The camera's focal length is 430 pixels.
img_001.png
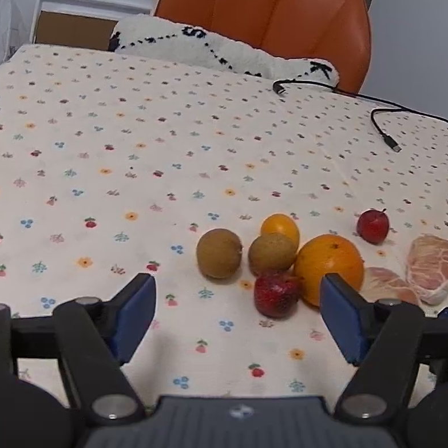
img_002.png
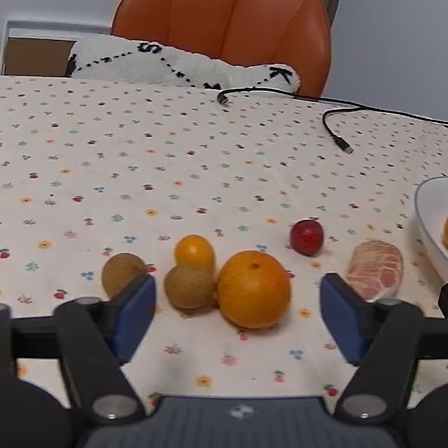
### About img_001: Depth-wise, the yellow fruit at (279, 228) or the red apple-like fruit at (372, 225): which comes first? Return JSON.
{"answer": "yellow fruit"}

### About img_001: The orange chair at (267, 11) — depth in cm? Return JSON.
{"answer_cm": 93.5}

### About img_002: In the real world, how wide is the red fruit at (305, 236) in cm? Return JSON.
{"answer_cm": 2.5}

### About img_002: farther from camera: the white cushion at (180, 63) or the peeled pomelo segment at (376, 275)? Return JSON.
{"answer": "white cushion"}

